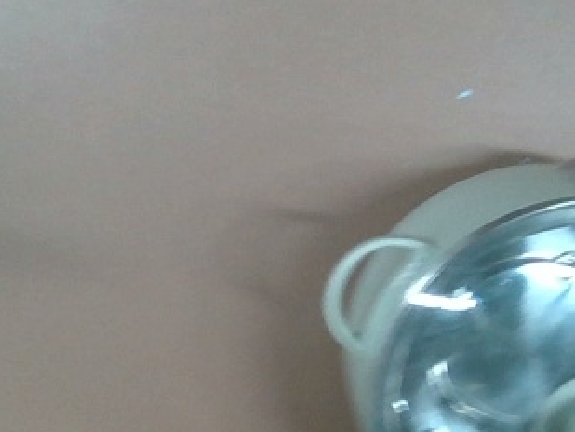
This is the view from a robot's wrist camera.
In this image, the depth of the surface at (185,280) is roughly 51.8 centimetres.
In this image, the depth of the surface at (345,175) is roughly 50.4 centimetres.
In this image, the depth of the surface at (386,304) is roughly 39.0 centimetres.
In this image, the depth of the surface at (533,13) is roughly 48.5 centimetres.
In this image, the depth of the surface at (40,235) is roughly 51.3 centimetres.
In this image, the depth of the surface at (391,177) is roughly 50.4 centimetres.
